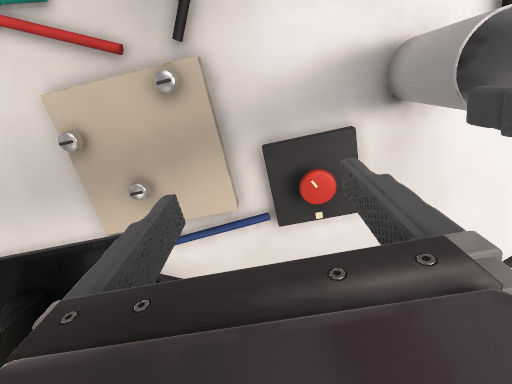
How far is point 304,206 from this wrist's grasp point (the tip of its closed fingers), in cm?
20.8

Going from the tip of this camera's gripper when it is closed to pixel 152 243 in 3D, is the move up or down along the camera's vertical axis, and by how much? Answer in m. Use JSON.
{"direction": "down", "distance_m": 0.026}

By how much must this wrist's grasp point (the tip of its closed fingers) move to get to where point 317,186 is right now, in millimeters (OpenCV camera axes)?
(74, -8, 153)

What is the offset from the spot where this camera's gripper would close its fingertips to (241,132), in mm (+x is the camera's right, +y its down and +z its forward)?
(-21, -79, 174)

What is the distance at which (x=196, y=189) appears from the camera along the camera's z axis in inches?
14.65

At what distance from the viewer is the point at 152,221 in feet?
0.492

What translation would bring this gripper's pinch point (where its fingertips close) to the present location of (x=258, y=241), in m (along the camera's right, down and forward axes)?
(0.002, 0.075, 0.236)

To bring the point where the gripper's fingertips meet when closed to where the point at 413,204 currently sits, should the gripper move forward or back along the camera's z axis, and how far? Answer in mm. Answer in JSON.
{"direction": "back", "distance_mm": 78}

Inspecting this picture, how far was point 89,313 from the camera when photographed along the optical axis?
0.073 metres

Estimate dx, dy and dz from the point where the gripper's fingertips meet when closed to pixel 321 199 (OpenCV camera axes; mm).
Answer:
(81, 9, 162)

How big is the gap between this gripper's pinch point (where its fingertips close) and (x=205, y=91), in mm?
195

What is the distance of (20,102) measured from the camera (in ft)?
1.155

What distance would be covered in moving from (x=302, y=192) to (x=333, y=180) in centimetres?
4.1

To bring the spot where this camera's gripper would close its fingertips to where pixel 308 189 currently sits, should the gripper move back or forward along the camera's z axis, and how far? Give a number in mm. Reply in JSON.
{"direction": "forward", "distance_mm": 157}

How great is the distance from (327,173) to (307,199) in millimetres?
41

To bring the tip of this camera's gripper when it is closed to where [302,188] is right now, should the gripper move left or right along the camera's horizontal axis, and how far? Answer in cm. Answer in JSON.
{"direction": "right", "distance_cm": 5.6}

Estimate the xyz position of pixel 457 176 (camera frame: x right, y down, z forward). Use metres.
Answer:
(0.277, -0.021, 0.376)

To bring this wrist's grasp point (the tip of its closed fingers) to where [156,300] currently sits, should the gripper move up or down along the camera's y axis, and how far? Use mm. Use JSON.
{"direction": "down", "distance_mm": 27}

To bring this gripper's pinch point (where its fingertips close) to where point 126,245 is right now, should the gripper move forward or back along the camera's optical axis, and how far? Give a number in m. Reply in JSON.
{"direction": "back", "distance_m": 0.058}

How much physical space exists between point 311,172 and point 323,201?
42mm
